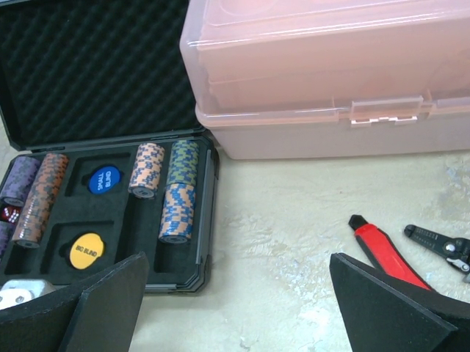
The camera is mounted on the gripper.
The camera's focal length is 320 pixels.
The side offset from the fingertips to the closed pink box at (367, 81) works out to 13.2cm to the right.
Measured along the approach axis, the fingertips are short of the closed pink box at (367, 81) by 22.4cm.
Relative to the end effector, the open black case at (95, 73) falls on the left.
